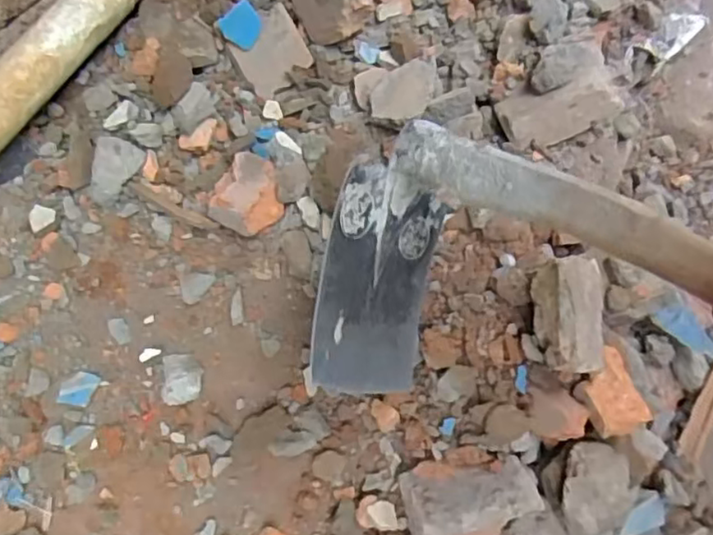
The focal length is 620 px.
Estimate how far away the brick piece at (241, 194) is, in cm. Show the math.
Endpoints: (246, 151), (246, 236)
True size ~ 12.0 cm
Apparent size = 236 - 151 = 85 px
Distance = focal length * true size / apparent size = 620 * 12.0 / 85 = 87.5 cm
